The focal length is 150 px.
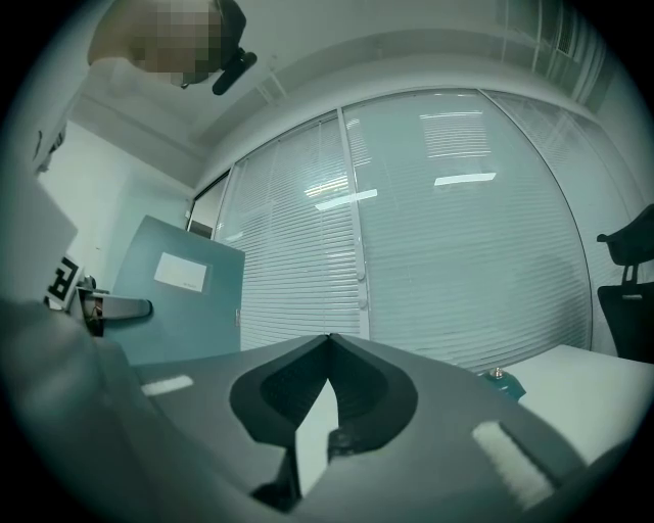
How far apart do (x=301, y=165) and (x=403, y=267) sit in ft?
2.54

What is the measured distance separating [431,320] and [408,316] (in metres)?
0.08

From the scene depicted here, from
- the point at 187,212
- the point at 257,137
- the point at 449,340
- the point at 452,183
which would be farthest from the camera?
the point at 187,212

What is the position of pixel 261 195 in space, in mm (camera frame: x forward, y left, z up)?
(905, 433, 409)

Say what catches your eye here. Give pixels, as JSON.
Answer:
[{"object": "folder", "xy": [180, 290]}]

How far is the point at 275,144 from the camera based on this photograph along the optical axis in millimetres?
1027

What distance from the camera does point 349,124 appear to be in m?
0.75

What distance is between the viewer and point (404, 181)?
553mm

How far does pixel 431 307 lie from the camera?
1.419 feet

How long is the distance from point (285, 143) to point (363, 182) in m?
0.78

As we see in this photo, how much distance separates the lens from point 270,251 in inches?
29.54

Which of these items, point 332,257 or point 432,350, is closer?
point 432,350

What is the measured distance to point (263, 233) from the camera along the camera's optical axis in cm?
80.4

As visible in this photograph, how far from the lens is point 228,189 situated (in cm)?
112.5

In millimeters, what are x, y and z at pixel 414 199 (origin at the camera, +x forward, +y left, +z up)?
(524, -327, 227)

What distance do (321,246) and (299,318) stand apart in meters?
0.31

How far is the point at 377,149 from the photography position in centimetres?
63.5

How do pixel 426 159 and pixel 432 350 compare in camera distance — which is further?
pixel 426 159
